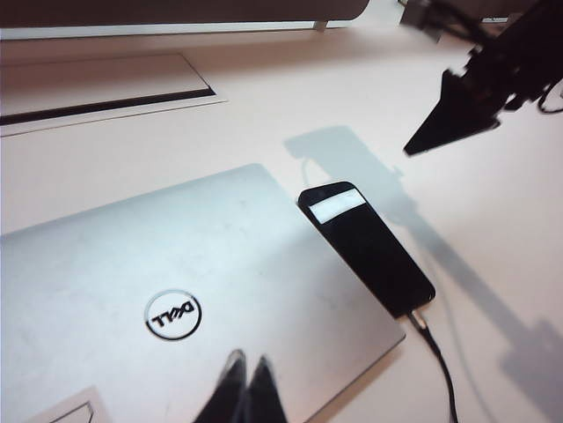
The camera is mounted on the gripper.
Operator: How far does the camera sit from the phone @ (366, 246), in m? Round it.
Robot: 0.41 meters
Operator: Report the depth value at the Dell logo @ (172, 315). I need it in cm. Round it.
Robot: 29 centimeters
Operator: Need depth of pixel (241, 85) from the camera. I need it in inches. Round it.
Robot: 22 inches
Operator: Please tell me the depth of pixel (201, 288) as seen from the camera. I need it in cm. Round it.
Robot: 31 centimeters
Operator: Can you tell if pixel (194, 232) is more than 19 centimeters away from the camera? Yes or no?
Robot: yes
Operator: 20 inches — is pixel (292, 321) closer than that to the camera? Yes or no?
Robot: yes
